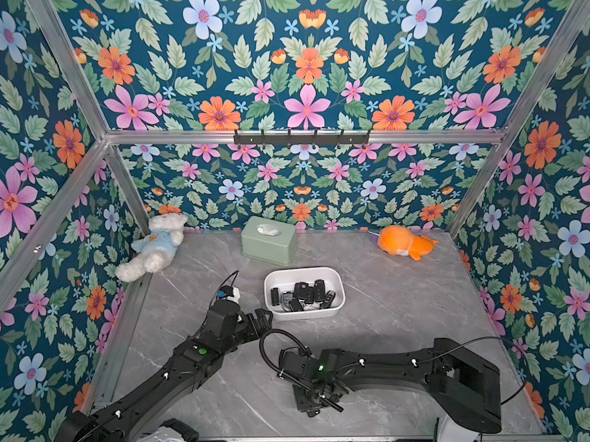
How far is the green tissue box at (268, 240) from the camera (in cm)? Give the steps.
Actual size ≈ 19.4 cm
Endpoints: (240, 237), (296, 242)
Apparent size = sqrt((296 - 240)^2 + (242 - 237)^2) = 56 px
Focal length ≈ 320 px
Depth = focal length * actual size / apparent size = 320 * 19.4 / 56 = 110.9 cm
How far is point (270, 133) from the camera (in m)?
0.966
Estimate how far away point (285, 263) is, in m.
1.122
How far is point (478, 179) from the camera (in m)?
1.055
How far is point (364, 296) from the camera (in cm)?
104.9
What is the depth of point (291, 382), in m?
0.675
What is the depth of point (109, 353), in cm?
97.4
